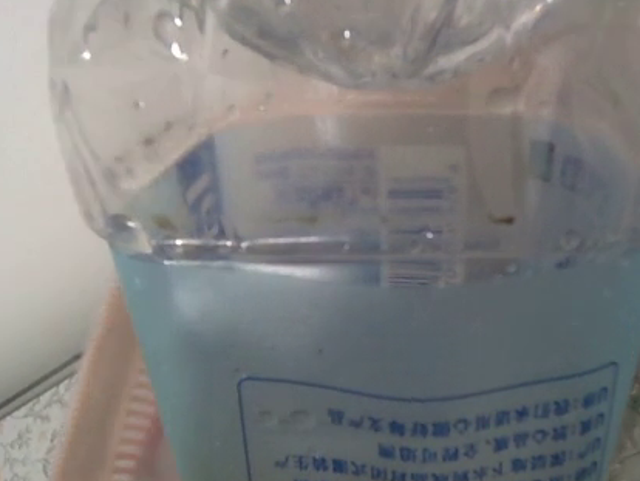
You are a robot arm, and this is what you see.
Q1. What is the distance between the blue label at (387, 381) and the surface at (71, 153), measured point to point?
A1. roughly 53.3 cm

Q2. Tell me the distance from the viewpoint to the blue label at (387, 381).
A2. roughly 5.3 cm

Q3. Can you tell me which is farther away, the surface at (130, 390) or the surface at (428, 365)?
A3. the surface at (130, 390)

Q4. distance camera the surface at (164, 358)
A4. roughly 6.1 cm

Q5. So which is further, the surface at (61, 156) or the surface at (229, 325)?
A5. the surface at (61, 156)

